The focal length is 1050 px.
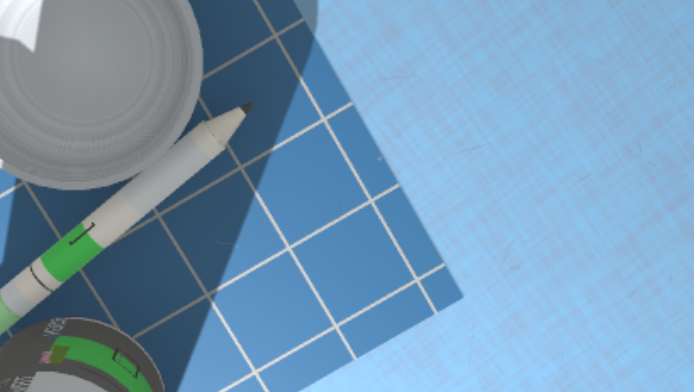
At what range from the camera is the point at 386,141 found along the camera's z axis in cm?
41.4

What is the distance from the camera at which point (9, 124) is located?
1.271 ft

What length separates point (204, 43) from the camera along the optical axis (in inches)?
15.74

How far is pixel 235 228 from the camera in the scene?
415 mm

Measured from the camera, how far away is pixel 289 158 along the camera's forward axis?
0.412 m

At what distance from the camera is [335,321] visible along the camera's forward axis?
1.398ft
